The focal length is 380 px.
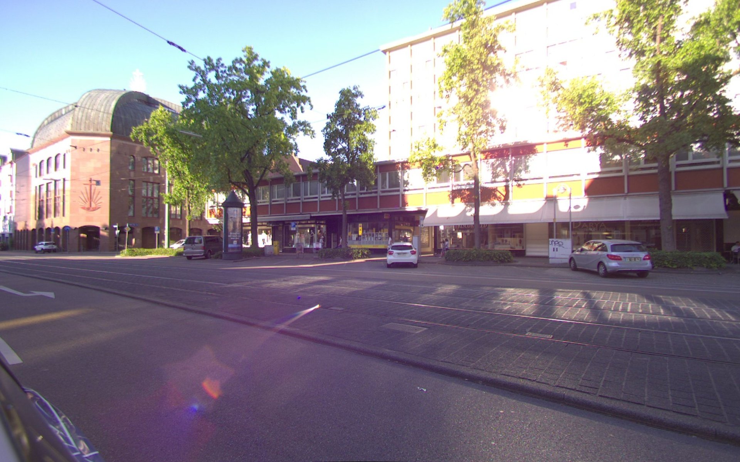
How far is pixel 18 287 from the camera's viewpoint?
12602 mm

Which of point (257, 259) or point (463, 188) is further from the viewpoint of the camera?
point (257, 259)

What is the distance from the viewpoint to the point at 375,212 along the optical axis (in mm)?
33794

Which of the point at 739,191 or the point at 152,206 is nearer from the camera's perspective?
the point at 739,191

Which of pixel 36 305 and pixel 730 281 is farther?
pixel 730 281

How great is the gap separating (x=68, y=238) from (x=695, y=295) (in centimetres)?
6542

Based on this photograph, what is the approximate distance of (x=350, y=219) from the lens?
3750cm

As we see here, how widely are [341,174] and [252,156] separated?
1200 cm

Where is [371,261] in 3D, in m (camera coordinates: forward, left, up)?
(28.20, -0.53, -2.27)

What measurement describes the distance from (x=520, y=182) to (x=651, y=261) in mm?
12299

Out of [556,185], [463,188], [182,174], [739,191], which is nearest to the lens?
[739,191]

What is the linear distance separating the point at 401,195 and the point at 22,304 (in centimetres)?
2622

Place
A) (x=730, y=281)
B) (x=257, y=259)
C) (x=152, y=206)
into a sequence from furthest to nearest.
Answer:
1. (x=152, y=206)
2. (x=257, y=259)
3. (x=730, y=281)

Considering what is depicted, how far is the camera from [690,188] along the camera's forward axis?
21524 millimetres

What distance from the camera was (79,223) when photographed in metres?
53.1

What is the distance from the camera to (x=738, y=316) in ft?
22.3

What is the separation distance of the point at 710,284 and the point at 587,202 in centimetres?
1139

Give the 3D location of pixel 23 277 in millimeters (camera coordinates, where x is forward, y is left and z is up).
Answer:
(15643, 13850, -1898)

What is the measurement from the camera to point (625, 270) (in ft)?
50.9

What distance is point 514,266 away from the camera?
21.7 m

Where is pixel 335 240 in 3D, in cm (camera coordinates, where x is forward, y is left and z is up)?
(4241, 315, -114)

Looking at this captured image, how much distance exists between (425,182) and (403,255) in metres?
7.86

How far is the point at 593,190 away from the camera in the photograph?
24.3m
